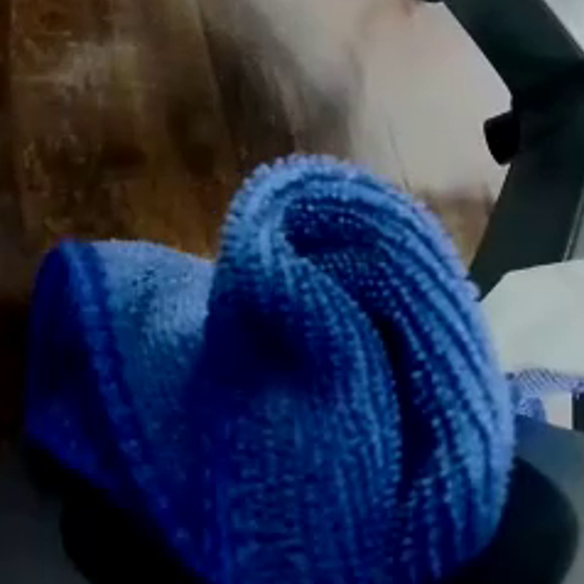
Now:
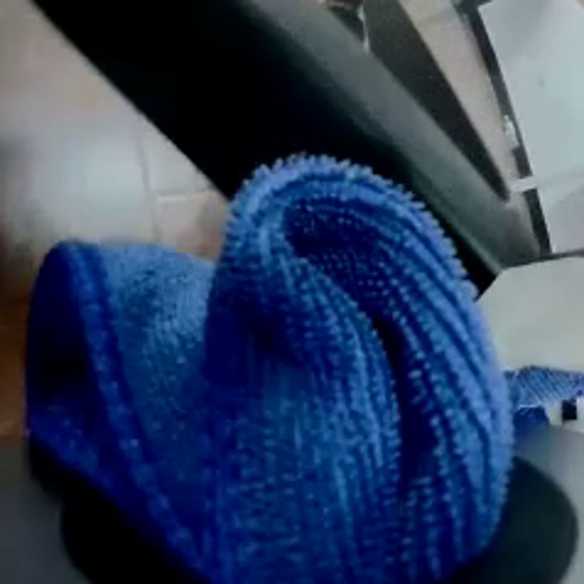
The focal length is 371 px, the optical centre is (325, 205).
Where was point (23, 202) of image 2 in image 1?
[319, 53]
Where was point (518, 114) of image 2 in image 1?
hidden
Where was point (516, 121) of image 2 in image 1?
hidden
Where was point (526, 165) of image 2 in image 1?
out of view
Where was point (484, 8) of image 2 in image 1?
out of view
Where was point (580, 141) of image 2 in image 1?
out of view
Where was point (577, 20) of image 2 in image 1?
out of view
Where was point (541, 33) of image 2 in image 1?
out of view
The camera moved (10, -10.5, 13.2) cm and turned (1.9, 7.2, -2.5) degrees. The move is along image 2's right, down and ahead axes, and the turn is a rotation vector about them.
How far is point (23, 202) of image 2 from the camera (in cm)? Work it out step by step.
Same point in image 1: (319, 53)
Lens distortion: too large to triangulate
Depth ≈ 13.9 cm
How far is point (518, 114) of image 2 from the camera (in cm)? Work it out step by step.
Same point in image 1: hidden, so can't triangulate
Depth ≈ 225.4 cm
